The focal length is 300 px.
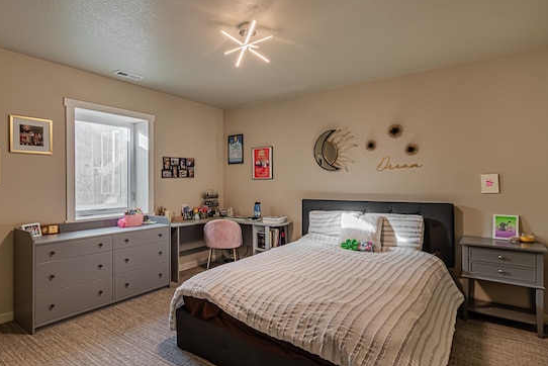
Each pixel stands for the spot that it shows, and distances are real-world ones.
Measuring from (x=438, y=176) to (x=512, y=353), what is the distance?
66.8 inches

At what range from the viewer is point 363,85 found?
389 cm

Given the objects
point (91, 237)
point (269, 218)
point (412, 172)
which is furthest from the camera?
point (269, 218)

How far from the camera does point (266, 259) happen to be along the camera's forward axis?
9.33 ft

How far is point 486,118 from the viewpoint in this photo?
3.22 meters

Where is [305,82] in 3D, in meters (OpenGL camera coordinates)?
(0.39, 1.27, -3.85)

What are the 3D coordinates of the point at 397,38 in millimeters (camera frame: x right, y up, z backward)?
(1074, 1261, -2723)

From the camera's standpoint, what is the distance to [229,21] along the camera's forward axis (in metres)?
2.33

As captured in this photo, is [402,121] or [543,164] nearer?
[543,164]

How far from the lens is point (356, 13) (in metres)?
2.28

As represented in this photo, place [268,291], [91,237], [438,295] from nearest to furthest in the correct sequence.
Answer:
[268,291], [438,295], [91,237]

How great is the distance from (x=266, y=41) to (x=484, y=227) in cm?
282

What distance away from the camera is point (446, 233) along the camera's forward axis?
3.29 m

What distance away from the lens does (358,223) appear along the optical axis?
3435 millimetres

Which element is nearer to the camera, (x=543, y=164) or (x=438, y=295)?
(x=438, y=295)

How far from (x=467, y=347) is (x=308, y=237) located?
181cm

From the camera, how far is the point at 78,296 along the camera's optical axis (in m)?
2.84

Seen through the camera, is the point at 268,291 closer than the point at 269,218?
Yes

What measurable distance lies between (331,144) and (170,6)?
2622mm

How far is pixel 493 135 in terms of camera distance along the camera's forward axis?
10.5ft

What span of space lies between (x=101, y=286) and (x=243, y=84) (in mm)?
2836

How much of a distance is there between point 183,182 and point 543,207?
4.15 m

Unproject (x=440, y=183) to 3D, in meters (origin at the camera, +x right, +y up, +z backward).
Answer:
(1.80, 0.00, -3.45)
